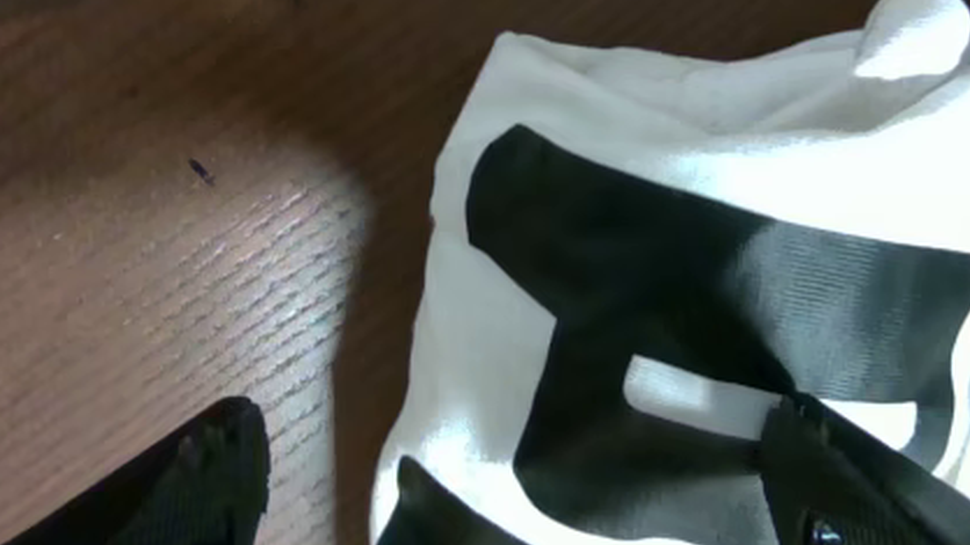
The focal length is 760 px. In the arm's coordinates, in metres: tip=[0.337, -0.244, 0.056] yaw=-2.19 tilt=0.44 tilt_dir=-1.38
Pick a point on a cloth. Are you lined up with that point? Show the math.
Cloth: at (722, 228)
Going straight down, the gripper lands at: (483, 388)
Gap right in the picture ≈ 0.029 m
Gap up in the picture ≈ 0.024 m
Picture right, in the arm's axes = (cos(yaw), sin(yaw)) = (cos(-2.19), sin(-2.19)) = (-0.580, -0.814)
Picture up, in the arm's axes = (-sin(yaw), cos(yaw)) = (0.814, -0.580)
Move = gap right × picture right + gap up × picture up = 0.029 × (-0.580, -0.814) + 0.024 × (0.814, -0.580) = (0.003, -0.038) m
Goal = tip + move = (0.337, -0.244) + (0.003, -0.038) = (0.340, -0.282) m
Length of the move = √(0.003² + (-0.038)²) = 0.038 m
Lined up (within 0.02 m)? 0.038 ≥ 0.02, so no
